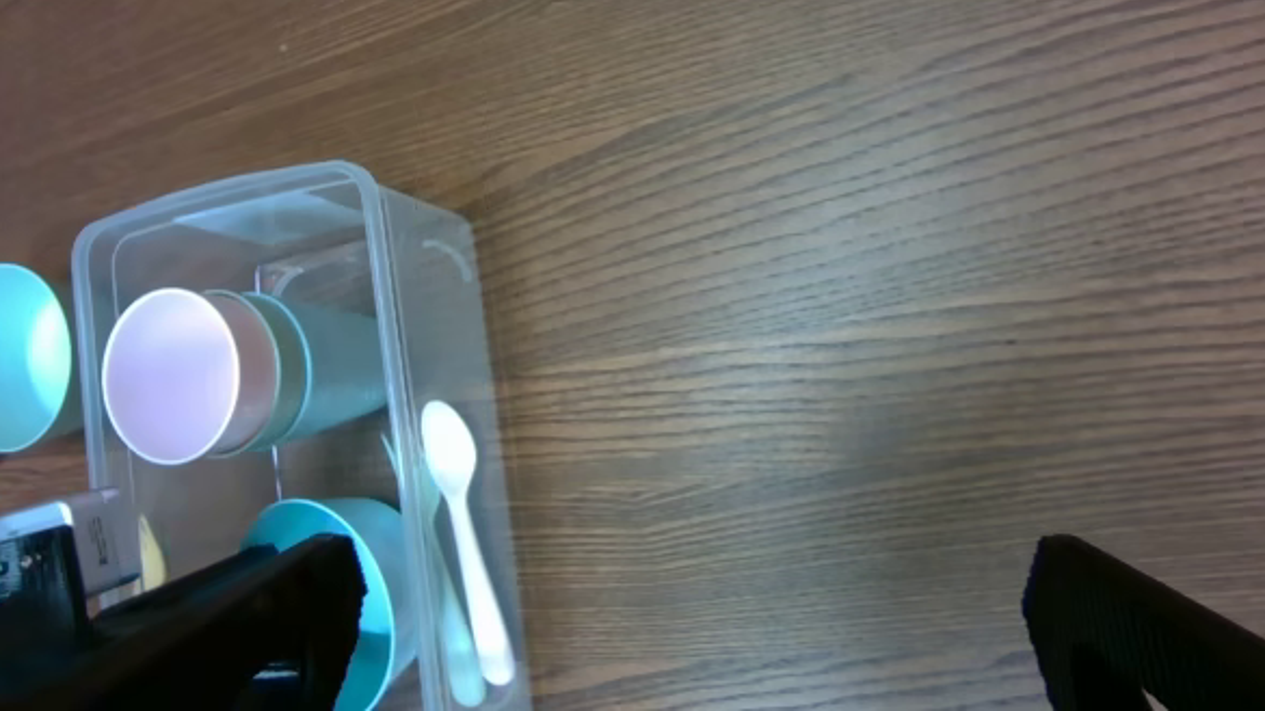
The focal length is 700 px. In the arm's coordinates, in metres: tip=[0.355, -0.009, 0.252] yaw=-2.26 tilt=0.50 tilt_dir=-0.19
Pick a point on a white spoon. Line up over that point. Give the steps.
White spoon: at (446, 439)
Spot straight below the gripper: (821, 395)
Gap right in the picture ≈ -0.196 m
Gap up in the picture ≈ -0.028 m
Picture right, in the arm's axes = (cos(yaw), sin(yaw)) = (cos(-2.26), sin(-2.26)) = (-0.636, -0.772)
Picture up, in the arm's axes = (-sin(yaw), cos(yaw)) = (0.772, -0.636)
Move = gap right * picture right + gap up * picture up = -0.196 * (-0.636, -0.772) + (-0.028) * (0.772, -0.636) = (0.103, 0.169) m
Goal = tip + move = (0.355, -0.009) + (0.103, 0.169) = (0.458, 0.160) m
Length of the move = sqrt(0.103^2 + 0.169^2) = 0.198 m
Lined up to begin with (within 0.02 m)? 0.198 >= 0.02, so no
